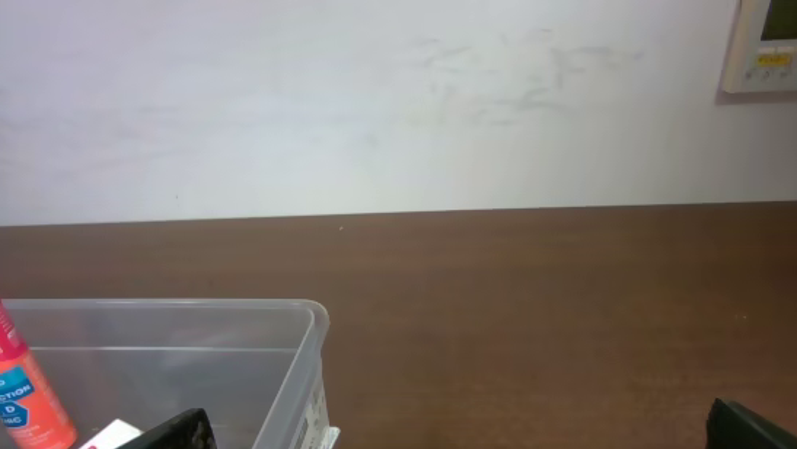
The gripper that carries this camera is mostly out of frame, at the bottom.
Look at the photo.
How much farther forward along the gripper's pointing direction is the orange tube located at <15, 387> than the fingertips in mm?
About 146 mm, forward only.
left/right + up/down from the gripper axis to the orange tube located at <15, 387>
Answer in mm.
Shift 252 mm left and 111 mm down.
